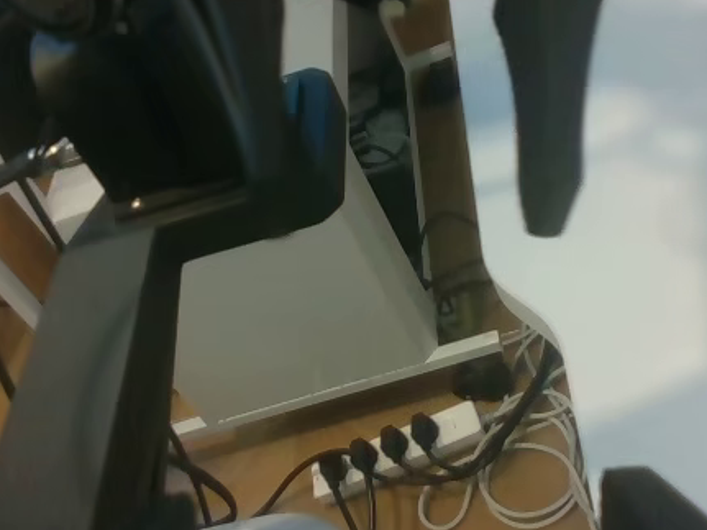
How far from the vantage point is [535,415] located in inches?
47.98

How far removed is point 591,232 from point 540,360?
2.703 ft

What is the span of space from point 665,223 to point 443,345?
2.822 ft

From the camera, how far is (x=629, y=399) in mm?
373

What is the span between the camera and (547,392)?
4.051 feet

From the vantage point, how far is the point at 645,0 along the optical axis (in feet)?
1.903

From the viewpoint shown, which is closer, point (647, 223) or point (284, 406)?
point (647, 223)

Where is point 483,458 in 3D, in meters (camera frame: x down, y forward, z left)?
(0.233, 1.188, -0.156)

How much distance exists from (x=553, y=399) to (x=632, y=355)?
858 mm

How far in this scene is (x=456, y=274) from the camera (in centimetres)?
139.8

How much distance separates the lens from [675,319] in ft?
1.296

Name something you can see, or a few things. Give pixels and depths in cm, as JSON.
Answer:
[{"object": "power strip", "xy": [447, 432], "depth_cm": 122.1}]

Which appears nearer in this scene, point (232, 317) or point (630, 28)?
point (630, 28)

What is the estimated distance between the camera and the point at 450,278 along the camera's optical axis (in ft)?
4.579

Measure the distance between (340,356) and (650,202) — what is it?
31.05 inches

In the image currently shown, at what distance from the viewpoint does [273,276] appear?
108.8cm

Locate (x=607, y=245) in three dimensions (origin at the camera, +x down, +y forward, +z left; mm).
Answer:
(-9, 439, -113)

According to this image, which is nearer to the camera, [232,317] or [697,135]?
[697,135]
